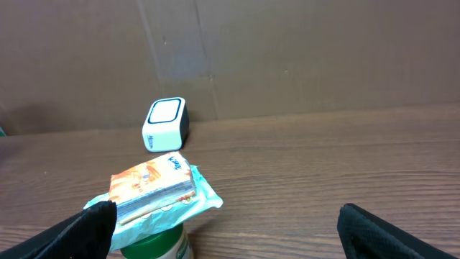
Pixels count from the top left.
* **the green-lidded jar at <167, 244> left/right from fingers:** Left 5.9 centimeters
* **axial distance tip to the white barcode scanner:** 38.8 centimeters
* **the packet at <165, 218> left-right offset:** Left 5.7 centimeters
